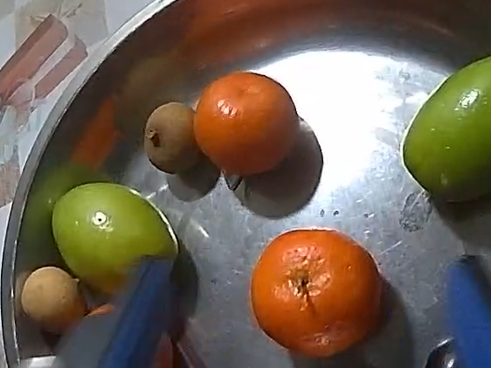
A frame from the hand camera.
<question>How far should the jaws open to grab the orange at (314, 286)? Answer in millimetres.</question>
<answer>The orange at (314, 286) measures 39 mm across.</answer>
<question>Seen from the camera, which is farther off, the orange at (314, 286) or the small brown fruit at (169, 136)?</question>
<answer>Out of the orange at (314, 286) and the small brown fruit at (169, 136), the one further from the camera is the small brown fruit.</answer>
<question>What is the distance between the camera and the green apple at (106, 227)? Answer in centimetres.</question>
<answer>From where the picture was taken, the green apple at (106, 227) is about 17.5 cm away.</answer>
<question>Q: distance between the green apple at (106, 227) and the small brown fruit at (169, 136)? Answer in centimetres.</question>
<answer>A straight line from the green apple at (106, 227) to the small brown fruit at (169, 136) would be 4.2 cm long.</answer>
